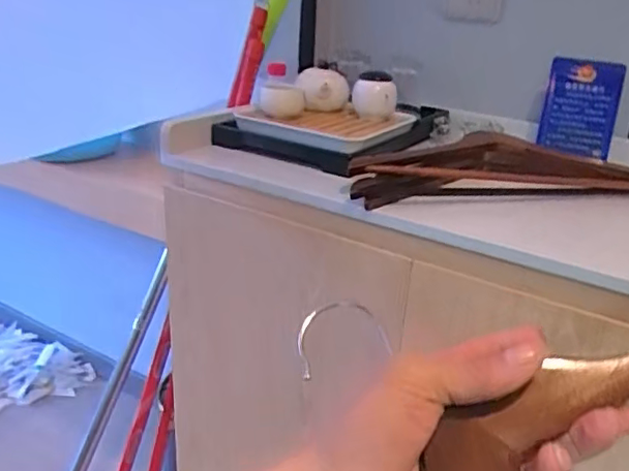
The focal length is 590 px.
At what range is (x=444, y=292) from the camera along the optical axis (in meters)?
0.62

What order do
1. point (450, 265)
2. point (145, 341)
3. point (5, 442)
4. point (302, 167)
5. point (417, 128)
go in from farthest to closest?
1. point (5, 442)
2. point (145, 341)
3. point (417, 128)
4. point (302, 167)
5. point (450, 265)

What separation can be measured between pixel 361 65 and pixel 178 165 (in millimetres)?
378

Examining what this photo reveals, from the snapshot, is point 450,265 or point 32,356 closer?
point 450,265

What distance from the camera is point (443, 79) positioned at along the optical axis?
1.14 metres

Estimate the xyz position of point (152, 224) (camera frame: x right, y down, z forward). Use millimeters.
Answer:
(-276, -18, 1026)

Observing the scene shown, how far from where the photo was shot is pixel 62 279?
1675 mm

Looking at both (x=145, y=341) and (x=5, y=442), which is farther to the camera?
(x=5, y=442)

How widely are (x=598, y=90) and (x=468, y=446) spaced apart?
2.354 ft

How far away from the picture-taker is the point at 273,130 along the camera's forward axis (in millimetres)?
770

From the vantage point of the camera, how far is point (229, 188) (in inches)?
28.54

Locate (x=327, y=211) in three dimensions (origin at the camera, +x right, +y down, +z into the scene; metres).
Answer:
(0.015, -0.027, 0.663)

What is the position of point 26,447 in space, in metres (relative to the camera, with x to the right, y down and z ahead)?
(-0.733, 0.542, 1.542)

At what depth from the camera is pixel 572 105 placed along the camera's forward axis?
828 millimetres

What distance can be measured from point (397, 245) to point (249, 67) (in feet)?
1.21

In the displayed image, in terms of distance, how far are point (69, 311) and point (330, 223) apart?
4.320 feet

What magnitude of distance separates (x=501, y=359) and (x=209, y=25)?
545 mm

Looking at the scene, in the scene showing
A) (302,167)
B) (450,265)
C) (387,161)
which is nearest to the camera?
(450,265)

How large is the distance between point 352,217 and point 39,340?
52.99 inches

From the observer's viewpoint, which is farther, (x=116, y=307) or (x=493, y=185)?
(x=116, y=307)

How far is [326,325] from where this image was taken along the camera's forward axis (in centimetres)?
74.0

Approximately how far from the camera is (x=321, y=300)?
739 mm

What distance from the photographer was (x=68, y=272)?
1.66 m
